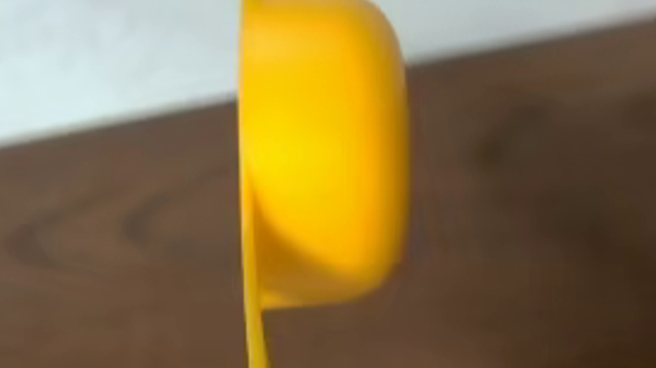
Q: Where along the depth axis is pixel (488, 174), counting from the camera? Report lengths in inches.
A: About 19 inches
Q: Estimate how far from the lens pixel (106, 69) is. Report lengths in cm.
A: About 56 centimetres
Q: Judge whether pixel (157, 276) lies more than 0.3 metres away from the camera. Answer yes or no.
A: Yes
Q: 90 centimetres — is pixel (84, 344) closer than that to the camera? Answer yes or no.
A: Yes
